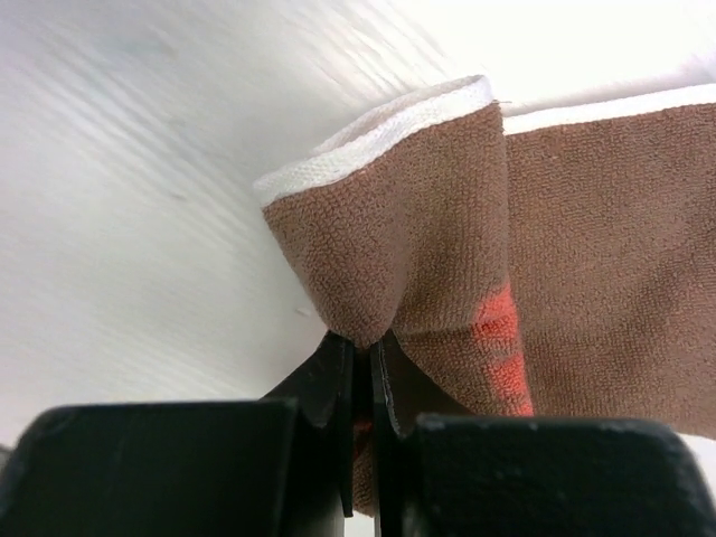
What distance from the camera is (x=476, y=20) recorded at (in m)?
0.137

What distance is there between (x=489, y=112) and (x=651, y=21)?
82mm

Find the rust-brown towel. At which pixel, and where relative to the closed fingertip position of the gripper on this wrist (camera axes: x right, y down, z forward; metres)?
(581, 224), offset (0.075, -0.035, 0.001)

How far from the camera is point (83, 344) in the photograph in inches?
6.37

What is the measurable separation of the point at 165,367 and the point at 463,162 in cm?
13.3

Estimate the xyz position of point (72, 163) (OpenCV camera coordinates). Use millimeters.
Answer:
(-94, -36, 139)

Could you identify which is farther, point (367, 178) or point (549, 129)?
point (549, 129)

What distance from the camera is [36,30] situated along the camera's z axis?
0.126 meters

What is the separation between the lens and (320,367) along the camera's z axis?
0.322 ft

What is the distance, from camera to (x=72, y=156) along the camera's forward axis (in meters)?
0.138

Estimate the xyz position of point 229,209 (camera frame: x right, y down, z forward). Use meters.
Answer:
(-0.047, -0.022, 0.150)

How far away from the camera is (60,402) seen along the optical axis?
16.9 centimetres

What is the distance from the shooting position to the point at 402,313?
0.437 feet

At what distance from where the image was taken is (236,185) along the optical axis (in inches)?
5.79

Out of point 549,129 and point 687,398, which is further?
point 687,398

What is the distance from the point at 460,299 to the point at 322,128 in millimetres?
71

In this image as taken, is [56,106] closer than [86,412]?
No
